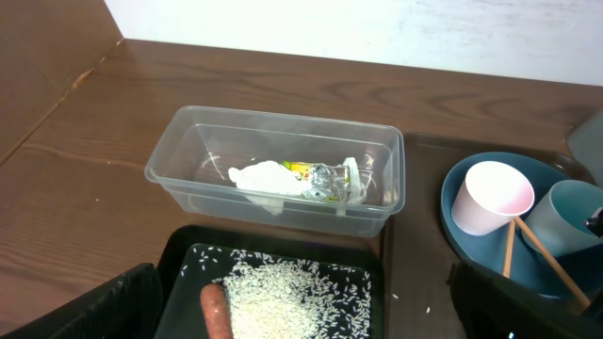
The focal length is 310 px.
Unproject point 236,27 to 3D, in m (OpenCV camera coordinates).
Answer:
(-0.143, -0.305, 0.653)

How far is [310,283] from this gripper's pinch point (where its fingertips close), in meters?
0.31

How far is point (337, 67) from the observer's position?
644mm

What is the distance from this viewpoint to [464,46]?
0.58 m

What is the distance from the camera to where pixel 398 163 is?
378mm

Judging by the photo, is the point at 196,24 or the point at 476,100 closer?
the point at 476,100

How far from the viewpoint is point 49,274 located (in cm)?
40.3

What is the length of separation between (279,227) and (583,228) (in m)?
0.38

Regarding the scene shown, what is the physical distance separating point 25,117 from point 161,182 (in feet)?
1.28

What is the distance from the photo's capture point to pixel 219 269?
0.40 metres

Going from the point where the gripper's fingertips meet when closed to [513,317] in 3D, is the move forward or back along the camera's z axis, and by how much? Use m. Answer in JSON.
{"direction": "back", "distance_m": 0.026}

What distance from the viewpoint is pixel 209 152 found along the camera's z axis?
502mm

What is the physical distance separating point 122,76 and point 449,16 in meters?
0.66

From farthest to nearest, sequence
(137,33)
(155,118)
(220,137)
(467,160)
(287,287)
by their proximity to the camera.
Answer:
(137,33), (155,118), (220,137), (467,160), (287,287)

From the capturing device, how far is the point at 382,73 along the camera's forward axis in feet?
2.06

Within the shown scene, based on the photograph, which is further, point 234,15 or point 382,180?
point 234,15

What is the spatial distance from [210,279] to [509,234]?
0.39 metres

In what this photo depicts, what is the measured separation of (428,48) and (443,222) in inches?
14.65

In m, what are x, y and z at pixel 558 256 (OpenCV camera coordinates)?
(0.323, 0.110, 0.385)

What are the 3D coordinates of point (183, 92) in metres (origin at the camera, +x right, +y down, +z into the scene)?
(-0.241, -0.155, 0.610)

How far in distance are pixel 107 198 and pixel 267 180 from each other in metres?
0.25

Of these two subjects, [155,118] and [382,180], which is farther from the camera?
[155,118]

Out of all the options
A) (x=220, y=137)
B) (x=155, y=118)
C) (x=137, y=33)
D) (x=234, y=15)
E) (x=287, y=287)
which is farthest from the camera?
(x=137, y=33)

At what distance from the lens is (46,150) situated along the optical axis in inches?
20.90

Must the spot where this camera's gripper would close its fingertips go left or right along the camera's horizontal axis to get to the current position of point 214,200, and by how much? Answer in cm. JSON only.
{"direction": "left", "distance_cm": 11.3}

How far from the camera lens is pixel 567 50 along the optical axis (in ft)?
1.80

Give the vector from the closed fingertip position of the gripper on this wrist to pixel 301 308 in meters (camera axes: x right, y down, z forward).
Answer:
(-0.001, 0.132, 0.271)
